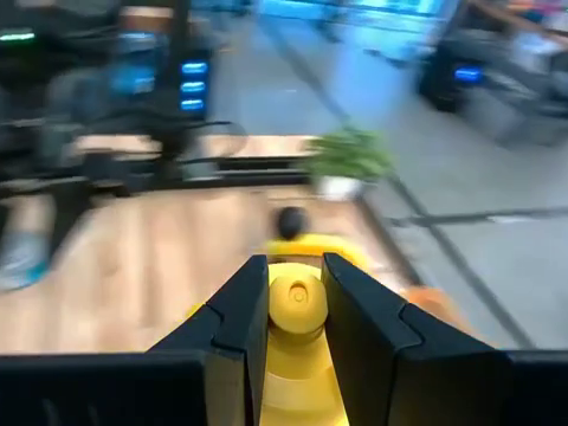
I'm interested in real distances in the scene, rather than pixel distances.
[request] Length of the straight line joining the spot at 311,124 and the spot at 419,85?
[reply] around 58.4 in
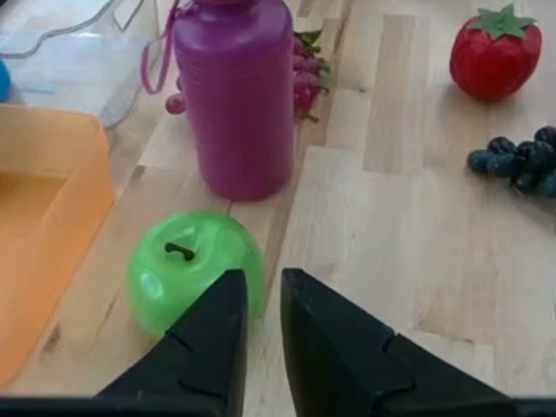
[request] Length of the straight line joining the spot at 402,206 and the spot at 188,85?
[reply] around 6.8 in
